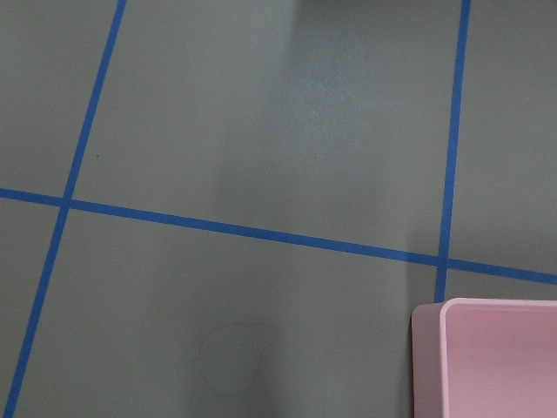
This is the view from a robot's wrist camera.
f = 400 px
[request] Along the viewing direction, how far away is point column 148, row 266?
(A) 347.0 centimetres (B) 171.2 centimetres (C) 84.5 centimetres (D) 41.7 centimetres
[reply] (D) 41.7 centimetres
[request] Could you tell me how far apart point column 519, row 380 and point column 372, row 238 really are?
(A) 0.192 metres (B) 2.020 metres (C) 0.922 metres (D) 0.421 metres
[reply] (A) 0.192 metres
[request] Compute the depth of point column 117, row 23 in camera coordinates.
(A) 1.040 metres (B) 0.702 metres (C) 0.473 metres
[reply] (C) 0.473 metres
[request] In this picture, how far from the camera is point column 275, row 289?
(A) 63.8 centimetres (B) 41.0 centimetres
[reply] (B) 41.0 centimetres
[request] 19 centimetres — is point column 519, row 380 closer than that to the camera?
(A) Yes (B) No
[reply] (B) No
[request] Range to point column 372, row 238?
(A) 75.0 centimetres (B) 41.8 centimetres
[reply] (B) 41.8 centimetres
